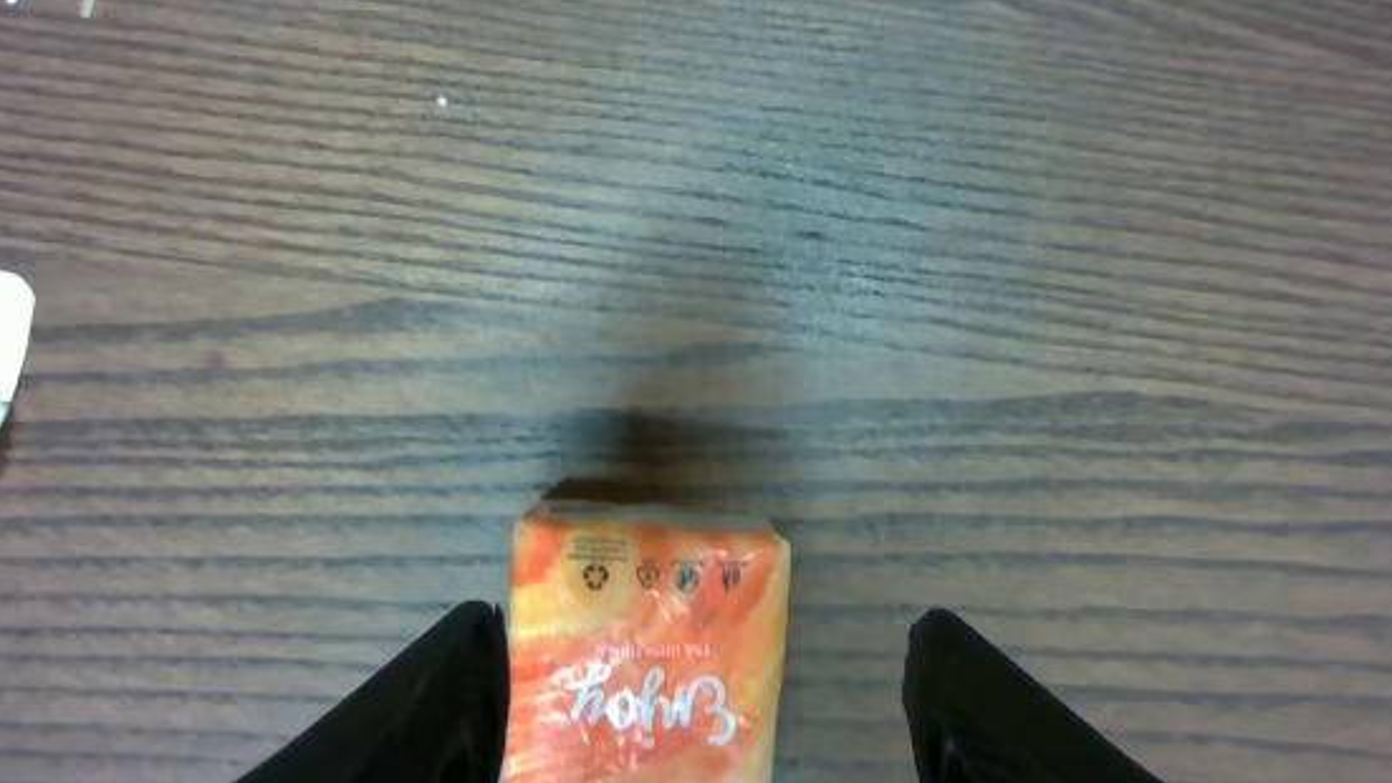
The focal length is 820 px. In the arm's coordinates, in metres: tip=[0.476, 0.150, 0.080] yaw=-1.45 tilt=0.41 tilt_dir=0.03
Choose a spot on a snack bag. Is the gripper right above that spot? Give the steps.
Snack bag: at (648, 582)
Going straight down, the gripper lands at: (704, 526)
Gap right in the picture: about -0.011 m
Gap up in the picture: about -0.010 m
Picture right, in the arm's axes = (cos(yaw), sin(yaw)) = (cos(-1.45), sin(-1.45)) = (0.121, -0.993)
Picture up, in the arm's axes = (-sin(yaw), cos(yaw)) = (0.993, 0.121)
Move = gap right * picture right + gap up * picture up = -0.011 * (0.121, -0.993) + (-0.010) * (0.993, 0.121) = (-0.011, 0.010) m
Target = tip + move = (0.476, 0.150) + (-0.011, 0.010) = (0.465, 0.160) m
Length of the move = sqrt((-0.011)^2 + 0.010^2) = 0.015 m
Lined up (within 0.02 m)? 0.015 < 0.02, so yes
